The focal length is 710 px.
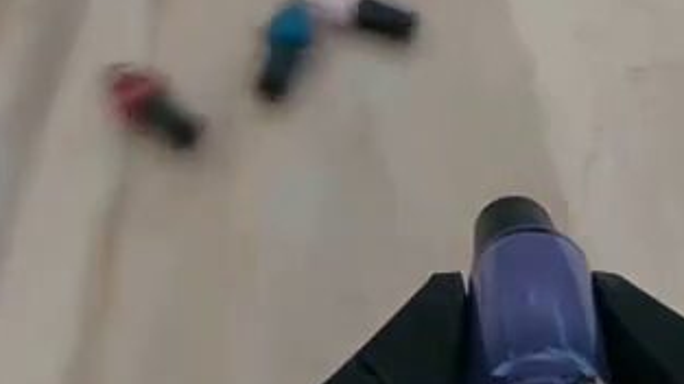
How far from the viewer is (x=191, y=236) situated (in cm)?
29.3

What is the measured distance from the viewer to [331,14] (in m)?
0.37

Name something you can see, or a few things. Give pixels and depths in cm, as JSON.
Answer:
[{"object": "purple nail polish bottle", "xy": [527, 313], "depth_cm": 8.3}]

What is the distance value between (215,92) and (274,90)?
0.098 ft

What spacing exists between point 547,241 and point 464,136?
0.21 metres

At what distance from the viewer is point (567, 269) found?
0.09 m

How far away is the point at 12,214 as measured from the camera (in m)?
0.32

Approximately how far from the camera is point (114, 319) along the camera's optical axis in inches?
10.84

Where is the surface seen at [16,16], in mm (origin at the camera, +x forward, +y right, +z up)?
(403, -171, 94)

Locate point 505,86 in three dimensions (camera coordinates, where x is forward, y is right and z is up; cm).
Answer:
(31.8, 7.6, 4.9)

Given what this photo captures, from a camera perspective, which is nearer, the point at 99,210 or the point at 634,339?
the point at 634,339

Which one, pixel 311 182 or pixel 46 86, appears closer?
pixel 311 182

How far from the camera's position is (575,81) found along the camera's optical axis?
0.31 m

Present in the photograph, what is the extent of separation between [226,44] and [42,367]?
0.569 feet

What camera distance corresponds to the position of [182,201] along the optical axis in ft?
1.00

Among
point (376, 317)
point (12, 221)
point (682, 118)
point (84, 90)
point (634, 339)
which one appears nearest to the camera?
point (634, 339)

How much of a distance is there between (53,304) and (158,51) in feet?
0.47

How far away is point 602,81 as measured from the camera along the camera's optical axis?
31.1cm
